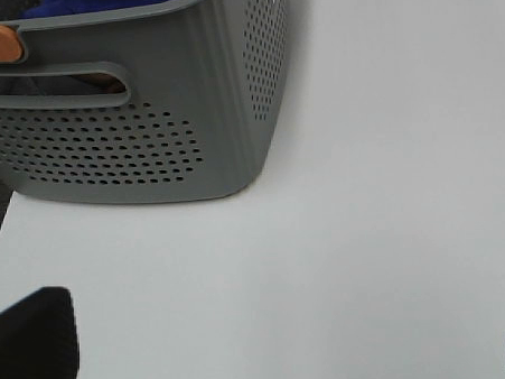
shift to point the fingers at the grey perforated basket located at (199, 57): 55mm to the left, 20mm up
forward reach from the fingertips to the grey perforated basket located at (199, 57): 250mm
